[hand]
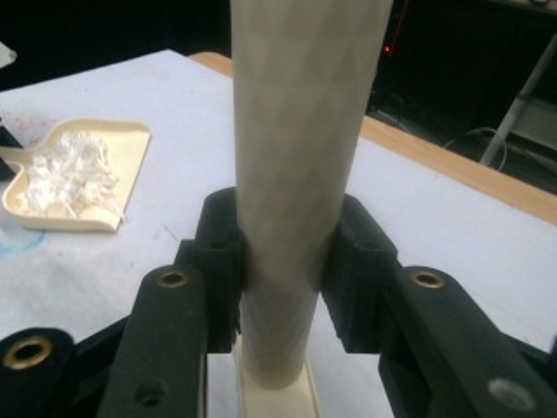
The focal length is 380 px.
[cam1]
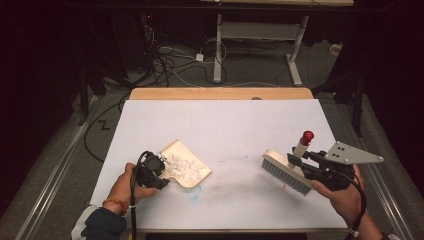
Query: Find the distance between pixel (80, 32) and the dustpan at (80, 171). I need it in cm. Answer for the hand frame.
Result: 85.3 cm
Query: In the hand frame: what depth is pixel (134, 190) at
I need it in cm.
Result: 36.9 cm
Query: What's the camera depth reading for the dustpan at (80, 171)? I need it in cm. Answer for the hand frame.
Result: 36.8 cm
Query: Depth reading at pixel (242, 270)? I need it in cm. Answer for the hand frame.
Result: 9.7 cm
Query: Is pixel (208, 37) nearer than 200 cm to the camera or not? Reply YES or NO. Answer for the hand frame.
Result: YES
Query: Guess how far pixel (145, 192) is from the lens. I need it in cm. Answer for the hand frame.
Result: 37.0 cm
